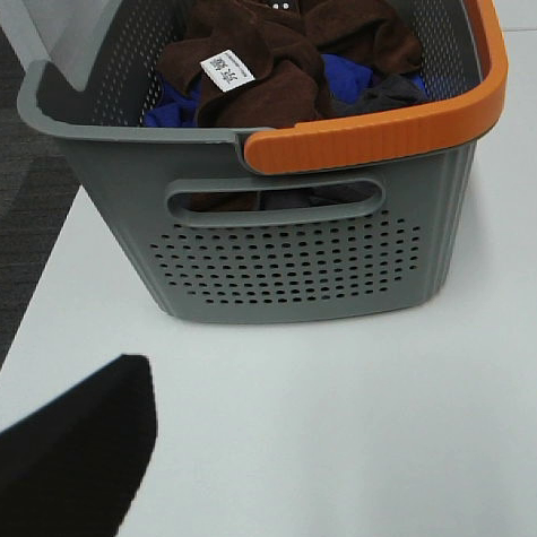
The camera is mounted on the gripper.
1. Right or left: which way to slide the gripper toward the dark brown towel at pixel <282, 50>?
To center on the dark brown towel at pixel <282, 50>, the arm must translate left.
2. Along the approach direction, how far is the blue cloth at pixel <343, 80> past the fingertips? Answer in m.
The forward distance from the fingertips along the gripper's pointing direction to the blue cloth at pixel <343, 80> is 0.427 meters.
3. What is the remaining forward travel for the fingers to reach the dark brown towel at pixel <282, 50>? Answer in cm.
The remaining forward travel before the fingers are even with the dark brown towel at pixel <282, 50> is 36.2 centimeters.
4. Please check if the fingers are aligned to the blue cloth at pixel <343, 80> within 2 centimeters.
No
